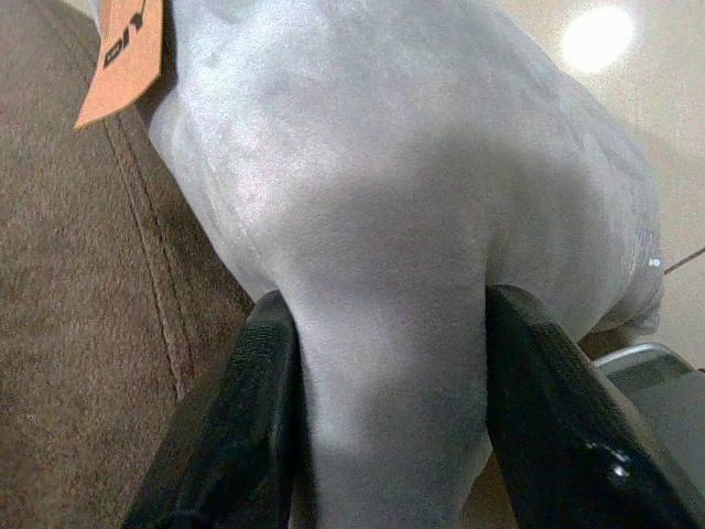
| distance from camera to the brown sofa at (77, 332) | 12.9 centimetres |
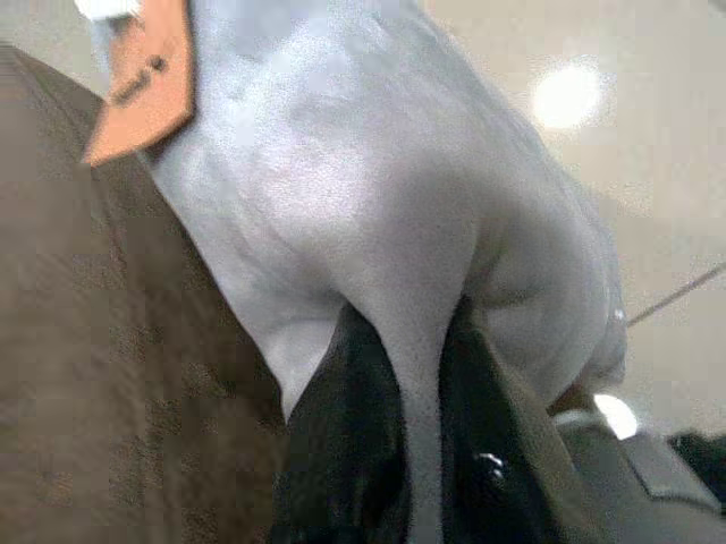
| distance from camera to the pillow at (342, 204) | 7.3 centimetres |
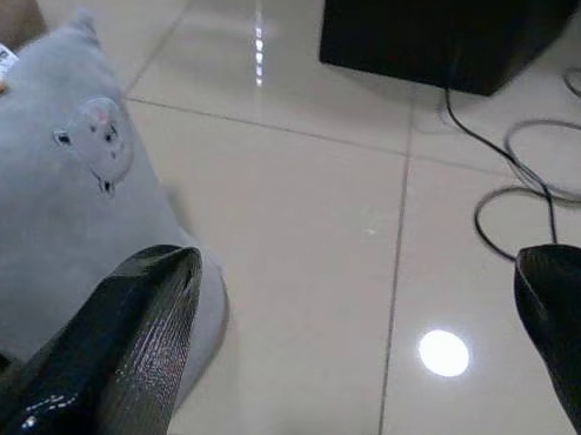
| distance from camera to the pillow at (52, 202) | 36.8 centimetres |
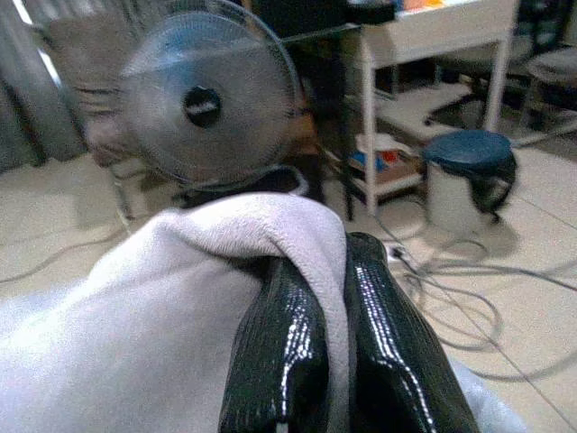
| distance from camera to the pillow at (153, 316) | 9.1 centimetres |
